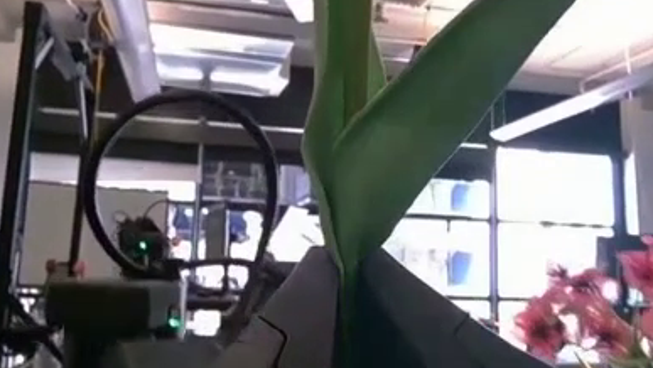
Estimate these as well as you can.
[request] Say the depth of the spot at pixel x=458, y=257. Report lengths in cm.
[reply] 494.4 cm
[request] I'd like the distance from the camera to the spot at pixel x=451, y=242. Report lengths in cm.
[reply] 497.0 cm
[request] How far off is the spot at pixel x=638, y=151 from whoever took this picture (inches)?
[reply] 199.6 in
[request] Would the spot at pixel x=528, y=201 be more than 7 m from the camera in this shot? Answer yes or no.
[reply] no
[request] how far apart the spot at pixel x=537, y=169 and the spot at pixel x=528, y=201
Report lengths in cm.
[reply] 33.3 cm
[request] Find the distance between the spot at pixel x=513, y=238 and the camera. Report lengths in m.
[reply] 5.028 m
